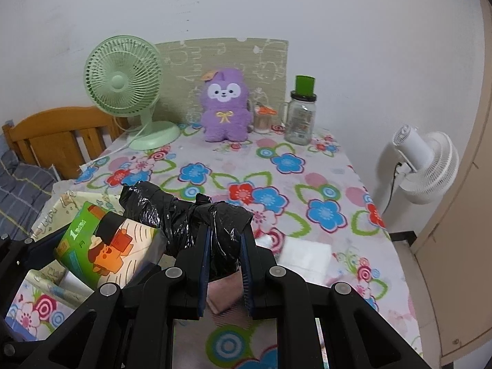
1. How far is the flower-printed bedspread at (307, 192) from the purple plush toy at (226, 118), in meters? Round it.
0.29
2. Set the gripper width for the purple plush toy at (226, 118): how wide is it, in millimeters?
130
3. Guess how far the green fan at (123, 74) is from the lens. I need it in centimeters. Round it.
41
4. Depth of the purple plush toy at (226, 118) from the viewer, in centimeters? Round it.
56
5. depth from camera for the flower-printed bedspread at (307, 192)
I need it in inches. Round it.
16
